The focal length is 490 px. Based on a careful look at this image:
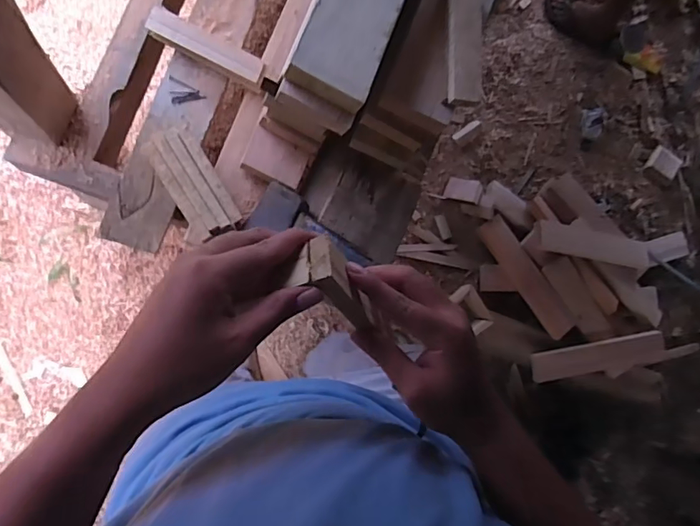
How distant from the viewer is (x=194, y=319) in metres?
0.308

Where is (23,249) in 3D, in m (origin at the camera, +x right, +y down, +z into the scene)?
(-0.893, -0.037, 1.336)

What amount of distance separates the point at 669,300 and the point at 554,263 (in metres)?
0.607

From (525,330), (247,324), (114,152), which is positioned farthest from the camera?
(525,330)

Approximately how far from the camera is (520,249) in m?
1.436

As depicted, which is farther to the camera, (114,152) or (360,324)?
(114,152)

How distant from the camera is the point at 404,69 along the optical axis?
548mm

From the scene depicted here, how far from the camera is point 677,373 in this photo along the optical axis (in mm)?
1602

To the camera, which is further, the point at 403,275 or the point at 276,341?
the point at 276,341

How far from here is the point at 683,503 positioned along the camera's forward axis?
142.1 centimetres

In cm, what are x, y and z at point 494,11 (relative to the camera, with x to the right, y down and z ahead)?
(44.2, -76.9, 152.7)

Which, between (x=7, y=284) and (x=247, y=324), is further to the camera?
(x=7, y=284)

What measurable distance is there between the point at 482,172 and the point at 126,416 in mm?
1372

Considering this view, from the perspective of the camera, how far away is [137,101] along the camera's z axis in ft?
2.462

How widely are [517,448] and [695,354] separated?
5.093 feet

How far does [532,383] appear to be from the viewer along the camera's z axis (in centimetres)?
141.4

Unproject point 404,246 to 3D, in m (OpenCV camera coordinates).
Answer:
(0.157, -0.048, 1.438)

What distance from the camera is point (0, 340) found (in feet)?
4.547

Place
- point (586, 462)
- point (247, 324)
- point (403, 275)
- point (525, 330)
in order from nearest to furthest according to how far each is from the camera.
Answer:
point (247, 324) → point (403, 275) → point (525, 330) → point (586, 462)

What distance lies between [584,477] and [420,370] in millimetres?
1410

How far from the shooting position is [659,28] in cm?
167.9

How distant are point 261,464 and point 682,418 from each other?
1589 millimetres

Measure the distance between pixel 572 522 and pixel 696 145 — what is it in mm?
1713
